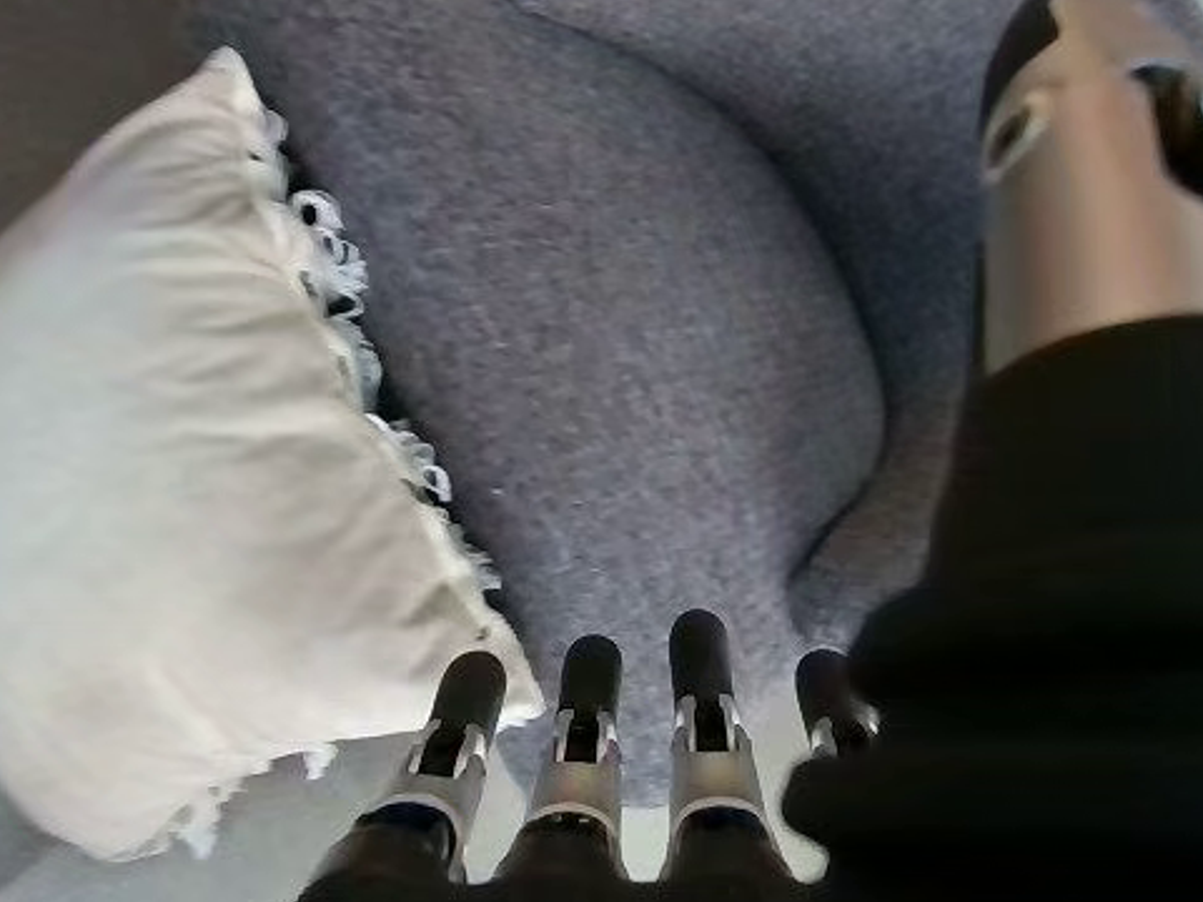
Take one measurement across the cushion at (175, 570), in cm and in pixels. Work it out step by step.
True span ≈ 33.6 cm
Edges: (15, 226), (267, 766)
Apparent span = √((267 − 15)² + (766 − 226)²) = 596 px
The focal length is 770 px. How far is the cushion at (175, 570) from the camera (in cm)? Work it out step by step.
Distance = focal length × true span ÷ apparent span = 770 × 33.6 ÷ 596 = 43.4 cm
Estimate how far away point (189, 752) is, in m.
0.464
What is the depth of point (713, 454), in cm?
56.2
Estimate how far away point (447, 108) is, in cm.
49.2
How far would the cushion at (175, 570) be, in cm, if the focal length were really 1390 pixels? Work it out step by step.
Distance = focal length × true span ÷ apparent span = 1390 × 33.6 ÷ 596 = 78.4 cm
